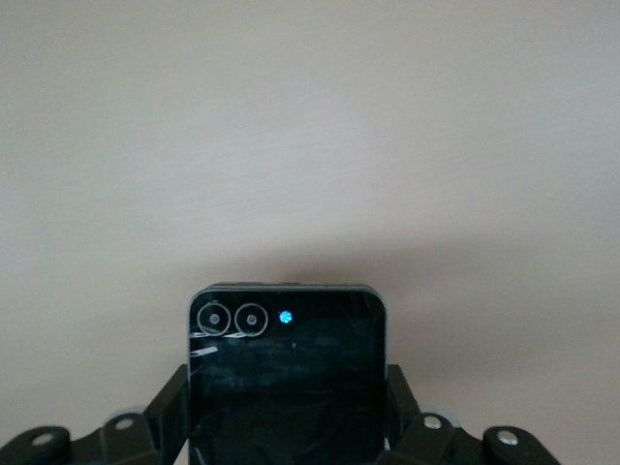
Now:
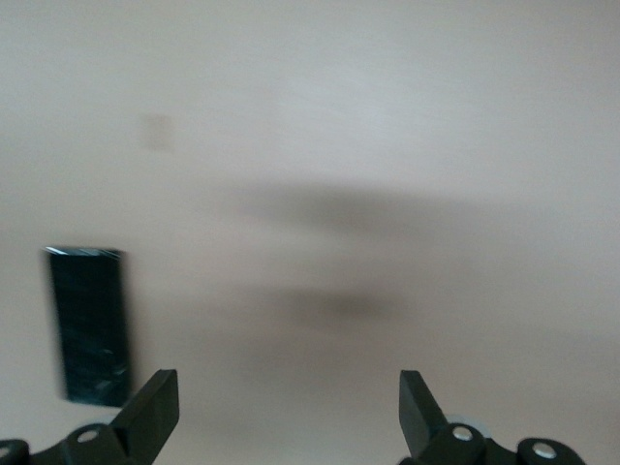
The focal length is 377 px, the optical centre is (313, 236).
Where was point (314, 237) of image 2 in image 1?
[145, 284]
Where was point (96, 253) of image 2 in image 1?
out of view
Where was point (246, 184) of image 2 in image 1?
[30, 246]
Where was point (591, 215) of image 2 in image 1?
[471, 131]
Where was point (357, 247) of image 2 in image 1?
[207, 276]
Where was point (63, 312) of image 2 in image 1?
out of view
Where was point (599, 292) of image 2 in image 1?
[526, 221]
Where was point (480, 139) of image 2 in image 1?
[301, 85]
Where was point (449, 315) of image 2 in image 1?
hidden
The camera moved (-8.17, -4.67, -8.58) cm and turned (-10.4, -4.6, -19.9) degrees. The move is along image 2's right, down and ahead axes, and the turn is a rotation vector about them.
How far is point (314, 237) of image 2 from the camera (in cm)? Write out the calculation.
Same point in image 1: (145, 284)
Lens distortion: small
Corrected for the turn = (145, 284) rotated by (10.4, 4.6, 19.9) degrees = (184, 163)
Shift in x = 184 - 314 = -130 px
Pixels from centre = 184 - 313 = -129 px
Depth = (focal length × move right - pixels from centre × move ahead) / shift = (377 × (-8.17) - (-129) × (-8.58)) / (-130) = (-3080.09 - 1106.82) / (-130) = -4186.91 / (-130) = 32.2 cm
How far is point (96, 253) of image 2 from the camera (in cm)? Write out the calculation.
Same point in image 1: out of view, so can't triangulate
Depth by eye ≈ 34.4 cm
